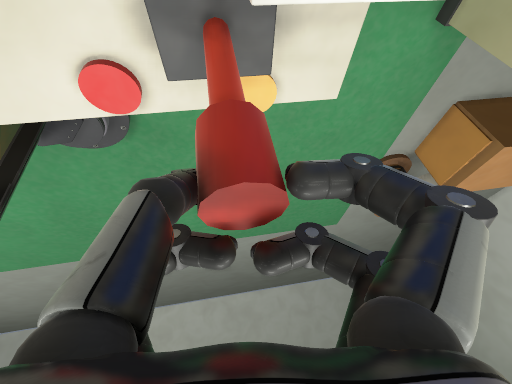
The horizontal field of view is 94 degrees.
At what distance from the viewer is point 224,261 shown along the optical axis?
107 millimetres

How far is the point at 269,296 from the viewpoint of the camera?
531.7 centimetres

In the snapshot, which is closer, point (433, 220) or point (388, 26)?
point (433, 220)

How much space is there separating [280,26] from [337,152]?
1.635 m

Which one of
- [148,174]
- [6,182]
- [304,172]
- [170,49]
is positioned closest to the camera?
[304,172]

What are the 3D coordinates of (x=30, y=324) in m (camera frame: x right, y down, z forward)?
(-4.267, 2.507, 4.501)

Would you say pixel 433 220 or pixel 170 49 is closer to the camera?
pixel 433 220

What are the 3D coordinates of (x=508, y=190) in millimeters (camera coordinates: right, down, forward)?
(2980, -18, 2808)

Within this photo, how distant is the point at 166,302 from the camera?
15.899 feet

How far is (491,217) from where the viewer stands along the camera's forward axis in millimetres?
64

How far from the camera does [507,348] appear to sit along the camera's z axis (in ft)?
9.922

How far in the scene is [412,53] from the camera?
3.979 feet

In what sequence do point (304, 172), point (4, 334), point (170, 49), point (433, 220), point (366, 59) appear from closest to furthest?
point (433, 220) < point (304, 172) < point (170, 49) < point (366, 59) < point (4, 334)

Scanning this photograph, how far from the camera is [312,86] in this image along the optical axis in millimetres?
310

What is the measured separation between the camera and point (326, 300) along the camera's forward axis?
5305 millimetres

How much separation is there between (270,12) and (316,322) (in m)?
5.813

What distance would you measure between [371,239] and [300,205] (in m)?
1.947

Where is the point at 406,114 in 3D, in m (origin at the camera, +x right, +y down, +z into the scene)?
(0.989, -0.509, 1.563)

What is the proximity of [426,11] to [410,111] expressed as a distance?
0.614 meters

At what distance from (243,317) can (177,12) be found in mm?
5641

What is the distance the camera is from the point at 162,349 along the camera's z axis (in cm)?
470.9

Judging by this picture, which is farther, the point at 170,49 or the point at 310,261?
the point at 170,49

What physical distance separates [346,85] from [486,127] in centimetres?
89.6
